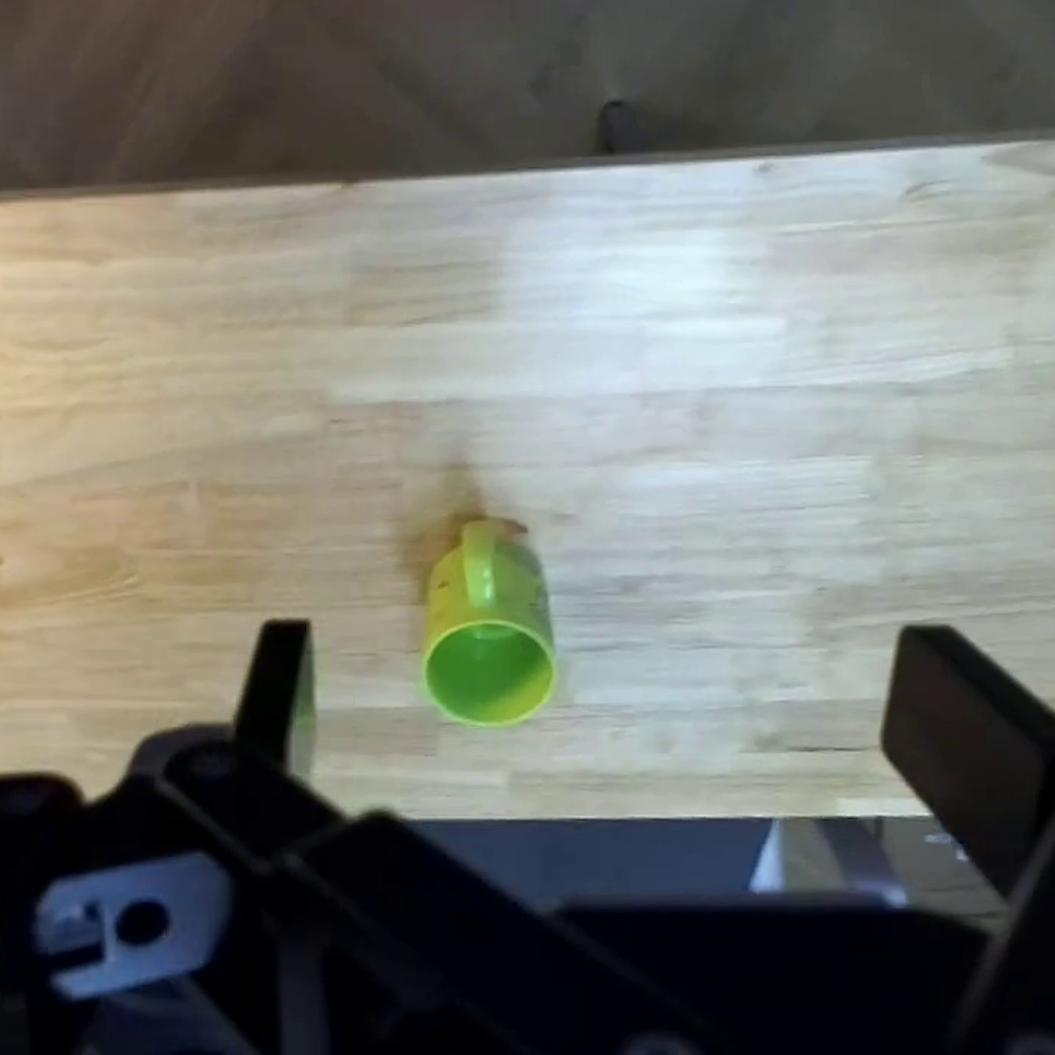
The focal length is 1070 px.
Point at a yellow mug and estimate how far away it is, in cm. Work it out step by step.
Location: (488, 671)
Edge pixels: (488, 520), (488, 724)
Apparent span = 724 − 520 = 204 px
Actual span ≈ 13.3 cm
Distance from the camera = focal length × actual span ÷ apparent span = 1070 × 13.3 ÷ 204 = 69.8 cm
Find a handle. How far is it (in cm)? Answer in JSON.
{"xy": [481, 532], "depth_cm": 69.9}
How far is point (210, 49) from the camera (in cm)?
124.7
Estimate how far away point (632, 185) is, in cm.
60.2
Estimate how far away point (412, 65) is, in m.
1.239
